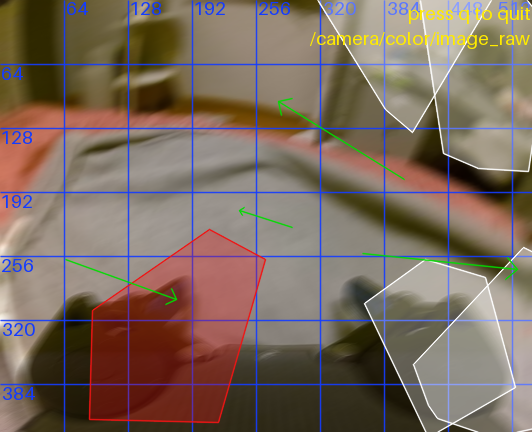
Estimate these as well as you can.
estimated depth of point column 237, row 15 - 1.18 metres
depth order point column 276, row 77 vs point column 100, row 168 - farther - Point column 276, row 77
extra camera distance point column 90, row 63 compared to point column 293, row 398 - 1.19 metres
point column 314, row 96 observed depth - 1.49 metres
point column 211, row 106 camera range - 1.64 metres
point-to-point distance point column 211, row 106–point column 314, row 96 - 0.74 metres
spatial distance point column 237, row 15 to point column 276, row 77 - 0.53 metres
